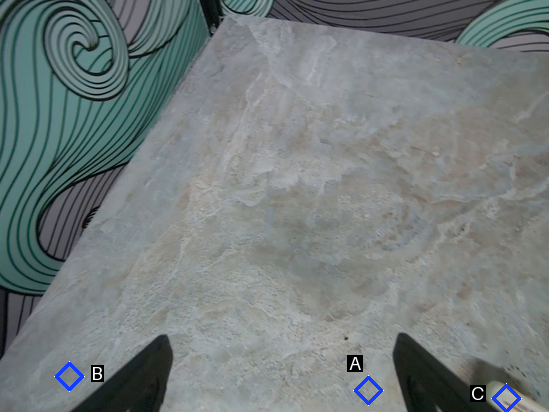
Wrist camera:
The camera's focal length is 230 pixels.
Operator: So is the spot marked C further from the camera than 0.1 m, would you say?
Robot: Yes.
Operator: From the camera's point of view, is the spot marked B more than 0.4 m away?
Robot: No.
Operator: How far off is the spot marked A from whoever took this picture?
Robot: Around 0.198 m.
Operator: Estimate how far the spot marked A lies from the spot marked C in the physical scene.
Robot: Around 0.112 m.
